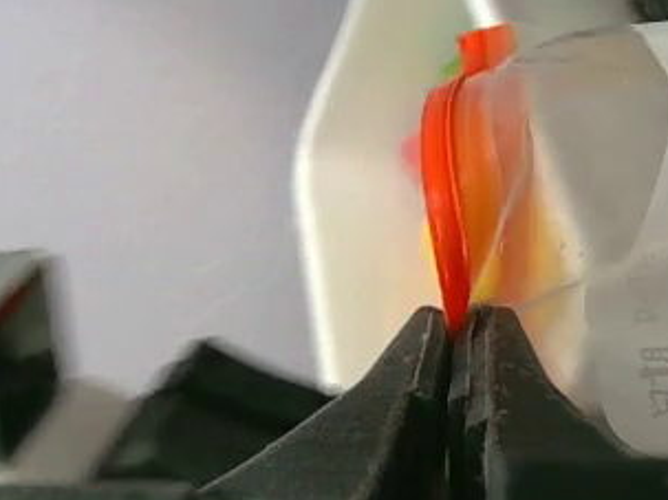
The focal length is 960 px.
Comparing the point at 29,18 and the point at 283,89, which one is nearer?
the point at 29,18

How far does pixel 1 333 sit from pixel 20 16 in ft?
2.08

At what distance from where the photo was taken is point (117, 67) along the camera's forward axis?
0.82 meters

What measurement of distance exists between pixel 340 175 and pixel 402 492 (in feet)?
2.35

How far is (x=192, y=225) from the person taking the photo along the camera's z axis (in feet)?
2.73

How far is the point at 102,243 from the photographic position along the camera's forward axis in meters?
0.81

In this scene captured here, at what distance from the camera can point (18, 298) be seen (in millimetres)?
242

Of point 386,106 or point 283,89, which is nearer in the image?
point 386,106

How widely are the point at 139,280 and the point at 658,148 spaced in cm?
67.9

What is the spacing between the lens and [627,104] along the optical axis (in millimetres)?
176

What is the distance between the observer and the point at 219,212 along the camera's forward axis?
2.752 feet

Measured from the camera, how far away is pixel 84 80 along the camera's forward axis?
32.16 inches

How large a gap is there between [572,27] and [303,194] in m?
0.32

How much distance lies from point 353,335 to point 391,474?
2.024ft

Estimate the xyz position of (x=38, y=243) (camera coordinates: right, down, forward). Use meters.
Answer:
(-0.224, -0.006, 0.797)

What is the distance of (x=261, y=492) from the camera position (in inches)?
3.26

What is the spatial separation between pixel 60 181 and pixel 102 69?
3.88 inches

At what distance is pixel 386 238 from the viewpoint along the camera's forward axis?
77.4 cm

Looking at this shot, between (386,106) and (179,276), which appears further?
(179,276)

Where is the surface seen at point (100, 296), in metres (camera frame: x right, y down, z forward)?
(-0.180, 0.036, 0.806)

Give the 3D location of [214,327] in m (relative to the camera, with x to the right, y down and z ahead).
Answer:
(-0.094, 0.064, 0.831)
